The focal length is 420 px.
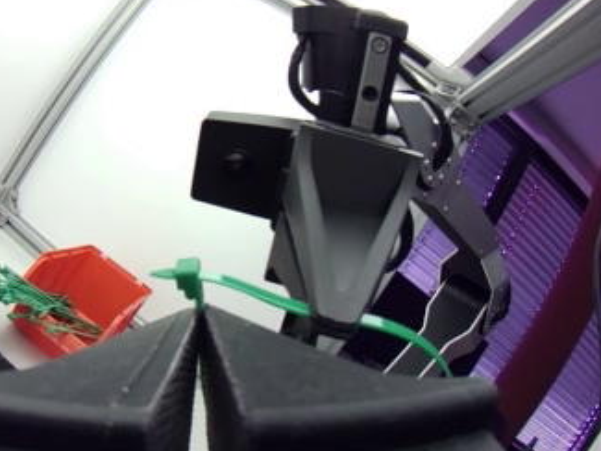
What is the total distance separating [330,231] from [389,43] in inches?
3.11

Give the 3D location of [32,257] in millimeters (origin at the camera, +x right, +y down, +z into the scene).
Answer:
(-537, 73, 724)

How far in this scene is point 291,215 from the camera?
14.7 centimetres

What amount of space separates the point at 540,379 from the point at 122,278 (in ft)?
7.460

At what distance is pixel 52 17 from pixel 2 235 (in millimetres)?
458

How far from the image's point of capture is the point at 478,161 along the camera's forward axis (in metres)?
2.581

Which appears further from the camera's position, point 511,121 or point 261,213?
point 511,121

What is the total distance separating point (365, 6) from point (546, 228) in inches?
101.23

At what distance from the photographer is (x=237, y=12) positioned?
81.4 centimetres

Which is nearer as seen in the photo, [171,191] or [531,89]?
[531,89]

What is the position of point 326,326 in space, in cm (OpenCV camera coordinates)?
(0.7, 2.5, 10.2)

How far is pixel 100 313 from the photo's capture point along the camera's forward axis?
67.0cm

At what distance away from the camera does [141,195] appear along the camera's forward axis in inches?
31.43

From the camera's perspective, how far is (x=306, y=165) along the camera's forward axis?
0.147 m

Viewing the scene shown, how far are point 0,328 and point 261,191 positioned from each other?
48.7cm

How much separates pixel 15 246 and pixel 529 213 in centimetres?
294.1

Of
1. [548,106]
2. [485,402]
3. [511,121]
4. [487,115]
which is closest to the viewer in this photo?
[485,402]

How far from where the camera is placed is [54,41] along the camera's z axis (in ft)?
2.160

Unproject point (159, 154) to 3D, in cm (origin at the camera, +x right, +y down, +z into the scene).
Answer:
(-28.0, -14.4, 80.1)

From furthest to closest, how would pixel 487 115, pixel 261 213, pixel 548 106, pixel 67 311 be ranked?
pixel 548 106 > pixel 487 115 > pixel 67 311 > pixel 261 213

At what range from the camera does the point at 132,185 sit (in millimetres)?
796

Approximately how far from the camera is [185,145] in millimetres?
806

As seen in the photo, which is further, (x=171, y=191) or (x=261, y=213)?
(x=171, y=191)
